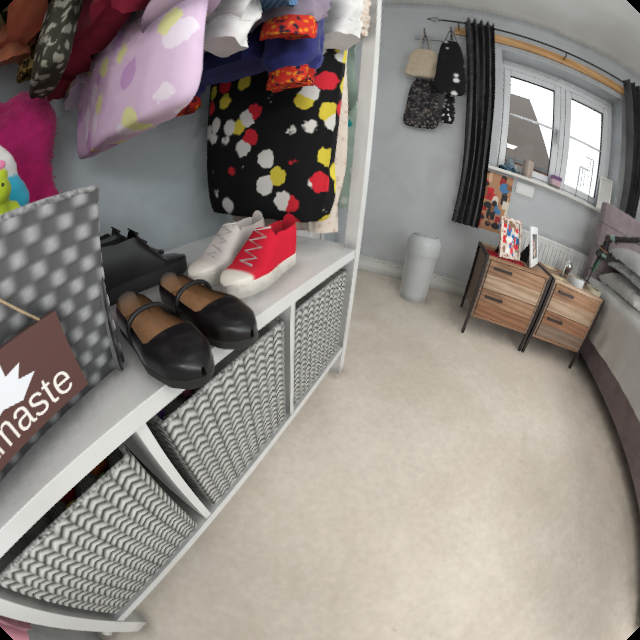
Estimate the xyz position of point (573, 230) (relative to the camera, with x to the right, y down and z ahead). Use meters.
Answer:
(1.839, -0.649, 1.236)

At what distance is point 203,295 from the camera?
43.4 cm

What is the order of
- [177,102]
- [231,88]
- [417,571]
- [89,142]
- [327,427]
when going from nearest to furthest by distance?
[177,102]
[89,142]
[417,571]
[231,88]
[327,427]

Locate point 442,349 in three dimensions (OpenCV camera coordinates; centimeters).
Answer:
(63.4, 15.3, 127.8)

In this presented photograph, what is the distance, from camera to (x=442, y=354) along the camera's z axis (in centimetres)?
124.1

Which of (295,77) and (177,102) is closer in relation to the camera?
(177,102)

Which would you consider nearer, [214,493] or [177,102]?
[177,102]

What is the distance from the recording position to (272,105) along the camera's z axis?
1.714ft

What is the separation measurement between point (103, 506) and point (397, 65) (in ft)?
8.221

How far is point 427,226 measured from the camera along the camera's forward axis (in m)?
1.793

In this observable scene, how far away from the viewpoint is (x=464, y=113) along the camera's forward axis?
49.85 inches

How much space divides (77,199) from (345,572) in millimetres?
839

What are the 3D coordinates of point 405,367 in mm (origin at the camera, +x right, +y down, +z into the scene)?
(384, 213, 1145)

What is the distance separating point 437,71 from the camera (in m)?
1.078

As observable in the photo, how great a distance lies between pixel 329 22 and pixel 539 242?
1.817m

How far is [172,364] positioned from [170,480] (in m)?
0.237

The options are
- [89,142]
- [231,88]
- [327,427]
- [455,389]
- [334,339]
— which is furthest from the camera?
[455,389]

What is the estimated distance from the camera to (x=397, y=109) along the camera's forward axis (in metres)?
1.458

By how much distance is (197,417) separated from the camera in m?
0.367

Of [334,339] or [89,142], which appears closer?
[89,142]

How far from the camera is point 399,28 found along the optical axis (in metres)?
1.067

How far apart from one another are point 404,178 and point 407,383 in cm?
147.5

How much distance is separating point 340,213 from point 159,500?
2136mm
